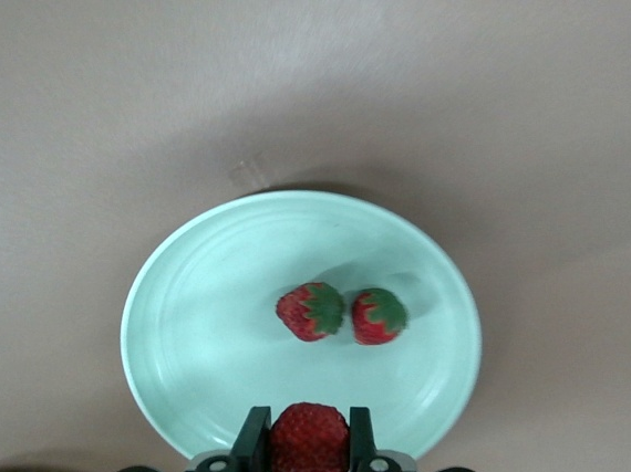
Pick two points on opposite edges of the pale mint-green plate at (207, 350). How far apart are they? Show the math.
Physical size ≈ 19.2 cm
Edges: (122, 324), (478, 324)
Apparent size = 478 - 122 = 356 px
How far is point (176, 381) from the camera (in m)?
0.257
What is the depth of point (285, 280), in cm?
24.3
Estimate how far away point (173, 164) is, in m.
0.222
